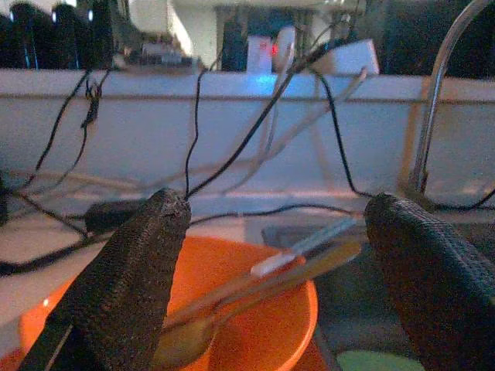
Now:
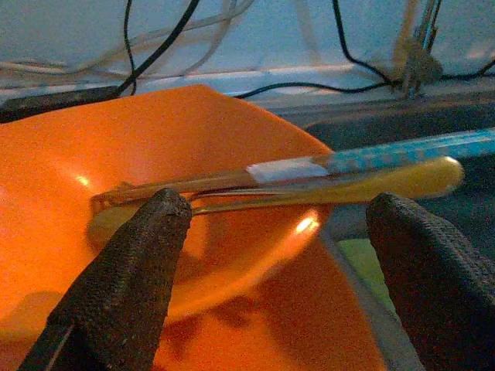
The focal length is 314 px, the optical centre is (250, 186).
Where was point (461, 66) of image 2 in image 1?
[456, 200]
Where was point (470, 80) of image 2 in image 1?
[464, 212]
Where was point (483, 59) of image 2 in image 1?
[476, 195]
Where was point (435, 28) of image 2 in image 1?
[427, 172]
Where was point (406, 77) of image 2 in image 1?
hidden
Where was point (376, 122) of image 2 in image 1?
hidden
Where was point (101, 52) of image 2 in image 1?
[167, 174]
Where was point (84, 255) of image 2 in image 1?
hidden
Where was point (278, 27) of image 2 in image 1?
[300, 163]
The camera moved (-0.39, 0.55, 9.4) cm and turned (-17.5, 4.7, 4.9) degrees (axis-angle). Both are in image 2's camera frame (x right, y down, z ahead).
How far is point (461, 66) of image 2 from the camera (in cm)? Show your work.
Match in image 1: (456, 200)
Lens distortion: small
Without the rotation = (456, 200) rotated by (17.5, -4.7, -4.9) degrees = (425, 87)
Shift in x = 425 - 461 = -36 px
Pixels from centre = 425 - 250 = 175 px
Depth = (focal length * move right - pixels from centre * move ahead) / shift = (314 * (-0.39) - 175 * 9.4) / (-36) = (-122.46 - 1645) / (-36) = -1767.46 / (-36) = 49.1 cm
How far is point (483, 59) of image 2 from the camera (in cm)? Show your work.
Match in image 1: (476, 195)
Lens distortion: small
Without the rotation = (476, 195) rotated by (17.5, -4.7, -4.9) degrees = (444, 80)
Shift in x = 444 - 483 = -39 px
Pixels from centre = 444 - 250 = 194 px
Depth = (focal length * move right - pixels from centre * move ahead) / shift = (314 * (-0.39) - 194 * 9.4) / (-39) = (-122.46 - 1823.6) / (-39) = -1946.06 / (-39) = 49.9 cm
